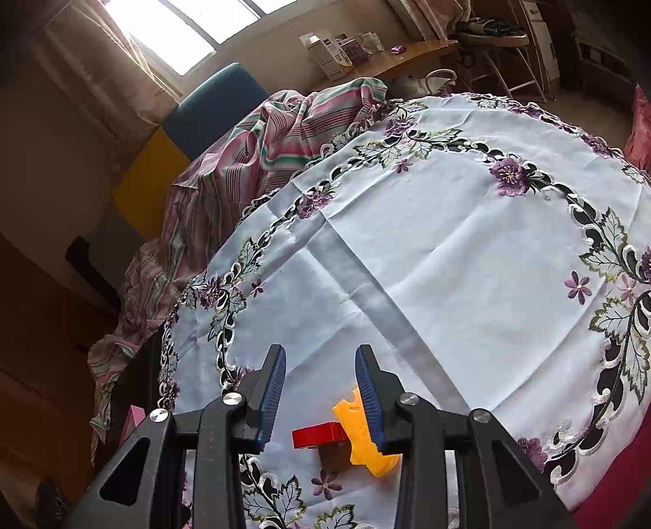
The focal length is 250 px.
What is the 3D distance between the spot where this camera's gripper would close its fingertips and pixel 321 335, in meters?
0.12

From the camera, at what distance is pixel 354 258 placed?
10.72 inches

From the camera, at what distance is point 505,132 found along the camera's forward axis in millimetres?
223

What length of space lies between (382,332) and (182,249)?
65.9cm

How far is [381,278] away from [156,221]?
951mm

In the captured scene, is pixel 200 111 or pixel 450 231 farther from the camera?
pixel 200 111

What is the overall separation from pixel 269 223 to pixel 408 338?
0.31 meters

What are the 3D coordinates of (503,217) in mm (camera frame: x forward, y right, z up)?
(188, 178, 65)

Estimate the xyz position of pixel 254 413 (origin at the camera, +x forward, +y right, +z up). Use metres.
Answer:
(0.071, -0.021, -0.042)

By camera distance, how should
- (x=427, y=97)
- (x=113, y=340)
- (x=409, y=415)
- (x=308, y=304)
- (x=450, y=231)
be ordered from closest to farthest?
(x=409, y=415) < (x=450, y=231) < (x=308, y=304) < (x=427, y=97) < (x=113, y=340)

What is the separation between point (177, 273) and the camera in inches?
25.72

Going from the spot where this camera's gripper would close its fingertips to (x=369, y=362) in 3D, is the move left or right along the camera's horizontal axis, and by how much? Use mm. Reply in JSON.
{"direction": "right", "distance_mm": 20}

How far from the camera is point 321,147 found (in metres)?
0.41

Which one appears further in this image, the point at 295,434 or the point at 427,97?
the point at 427,97

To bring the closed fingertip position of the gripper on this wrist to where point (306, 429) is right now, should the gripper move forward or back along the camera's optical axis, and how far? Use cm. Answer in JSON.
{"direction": "forward", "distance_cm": 3.8}

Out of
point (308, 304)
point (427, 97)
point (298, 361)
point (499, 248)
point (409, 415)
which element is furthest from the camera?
point (427, 97)

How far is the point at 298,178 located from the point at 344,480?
445mm

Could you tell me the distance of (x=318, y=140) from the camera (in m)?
0.43

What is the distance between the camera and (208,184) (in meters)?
0.52

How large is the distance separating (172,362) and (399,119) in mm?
607

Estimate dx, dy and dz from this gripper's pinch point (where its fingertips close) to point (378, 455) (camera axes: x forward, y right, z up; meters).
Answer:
(0.004, 0.038, -0.076)

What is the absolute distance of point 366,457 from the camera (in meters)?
0.14

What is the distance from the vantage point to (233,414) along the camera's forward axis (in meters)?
0.07

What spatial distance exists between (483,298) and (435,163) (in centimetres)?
19.5

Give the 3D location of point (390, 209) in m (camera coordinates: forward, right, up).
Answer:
(0.277, 0.083, 0.088)

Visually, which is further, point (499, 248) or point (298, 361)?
point (298, 361)

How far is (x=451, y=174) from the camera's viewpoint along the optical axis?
0.817 ft
